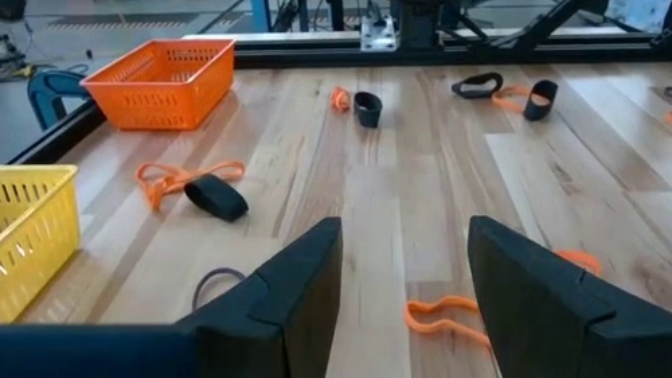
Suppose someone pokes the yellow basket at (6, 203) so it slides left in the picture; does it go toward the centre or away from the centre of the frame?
Away from the centre
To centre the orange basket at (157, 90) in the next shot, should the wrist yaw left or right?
Left
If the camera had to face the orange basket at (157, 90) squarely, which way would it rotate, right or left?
Left
